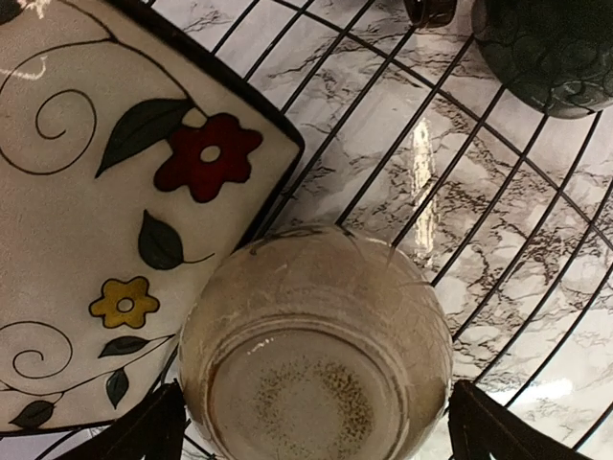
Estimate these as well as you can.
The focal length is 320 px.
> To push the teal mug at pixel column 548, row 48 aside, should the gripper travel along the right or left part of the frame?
right
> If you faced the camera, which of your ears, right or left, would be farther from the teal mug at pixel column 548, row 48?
right
